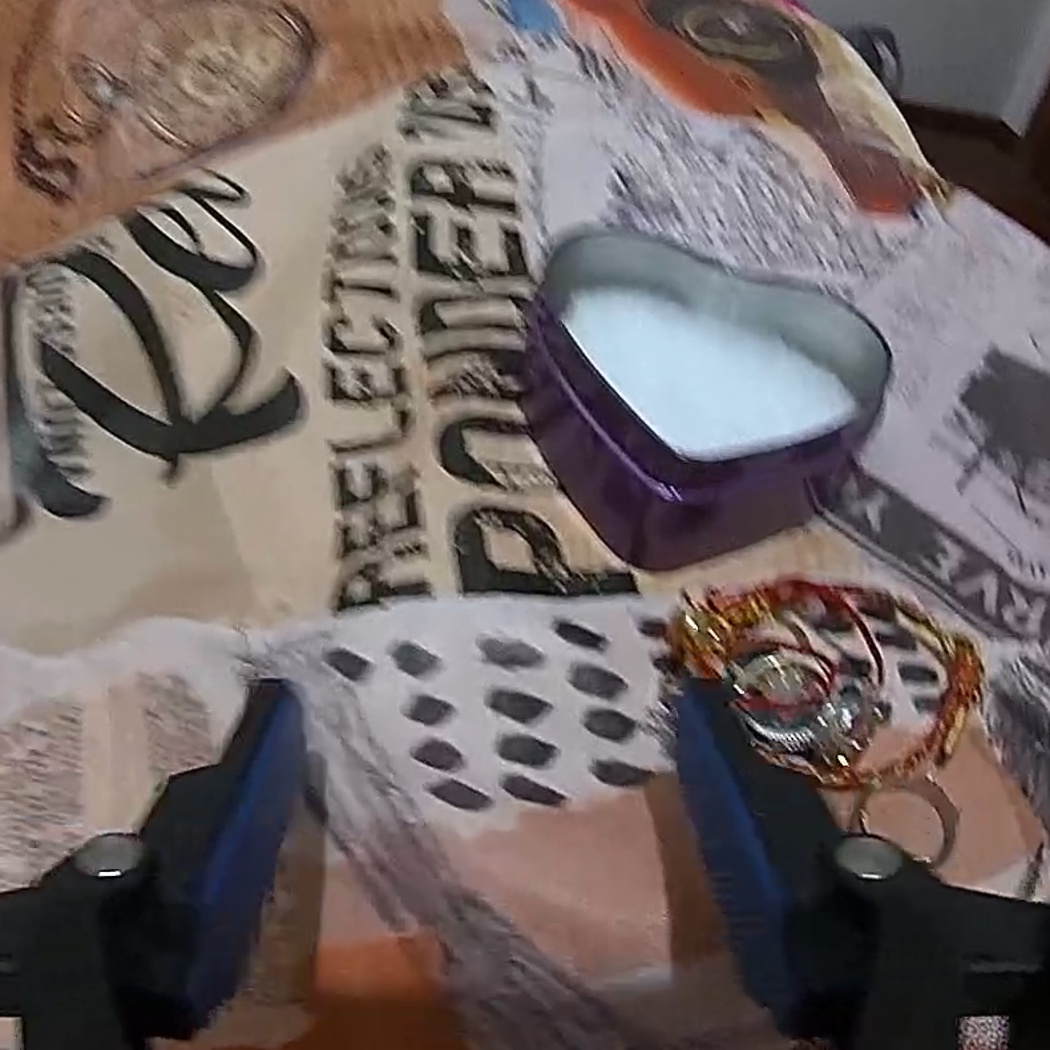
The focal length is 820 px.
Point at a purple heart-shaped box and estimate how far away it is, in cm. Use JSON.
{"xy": [669, 508], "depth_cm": 17.2}
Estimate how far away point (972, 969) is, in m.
0.060
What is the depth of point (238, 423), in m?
0.223
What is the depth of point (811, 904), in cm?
7.1
